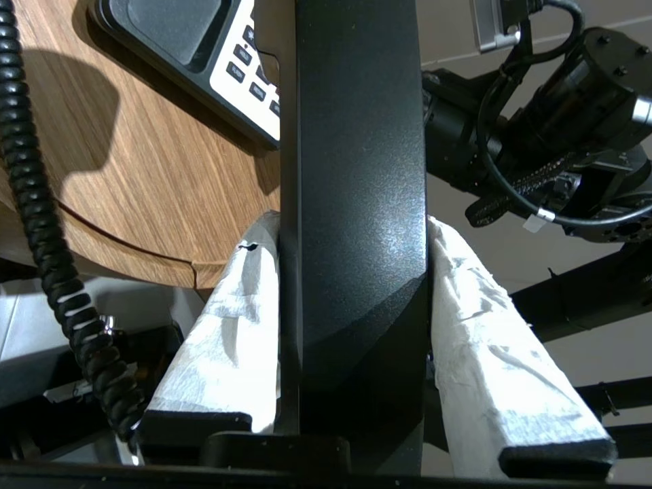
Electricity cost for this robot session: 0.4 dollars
Report the depth value at the surface at (318, 85).
=> 96 millimeters
Depth estimate for the handset near (352, 170), please.
=> 97 millimeters
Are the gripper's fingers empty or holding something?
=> Holding something
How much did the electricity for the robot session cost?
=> 0.4 dollars
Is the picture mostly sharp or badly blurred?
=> Mostly sharp
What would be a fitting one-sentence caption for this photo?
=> A gripper with white-wrapped fingers holds a long black object beside a round wooden table.
what is distance between the handset near (352, 170) and the surface at (123, 32)
=> 207 millimeters
Which is closer to the camera if you compare the surface at (629, 353) and the surface at (314, 213)?
=> the surface at (314, 213)
